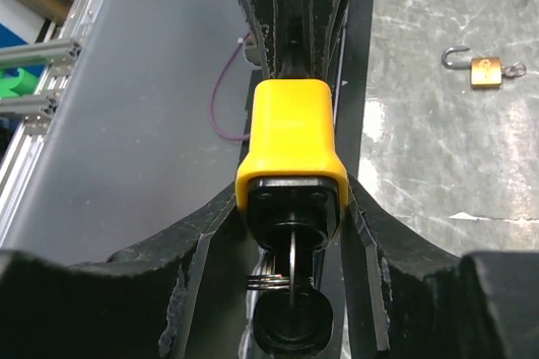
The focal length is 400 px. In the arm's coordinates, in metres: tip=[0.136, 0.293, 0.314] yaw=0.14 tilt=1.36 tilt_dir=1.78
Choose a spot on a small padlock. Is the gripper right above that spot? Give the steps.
Small padlock: at (484, 69)
Spot straight below the gripper: (296, 183)
Offset right in the picture: about 0.119 m
Offset up in the picture: about 0.228 m
Picture right, in the arm's axes = (cos(yaw), sin(yaw)) = (cos(0.14), sin(0.14)) = (0.990, 0.140)
Picture up, in the arm's axes = (-sin(yaw), cos(yaw)) = (-0.140, 0.990)
Move = offset right * picture right + offset up * picture up = 0.119 * (0.990, 0.140) + 0.228 * (-0.140, 0.990) = (0.086, 0.242) m
New position = tip + move = (0.136, 0.293) + (0.086, 0.242) = (0.222, 0.535) m
Length of the move = sqrt(0.086^2 + 0.242^2) = 0.257 m
Lined up (within 0.02 m)? 0.257 >= 0.02, so no
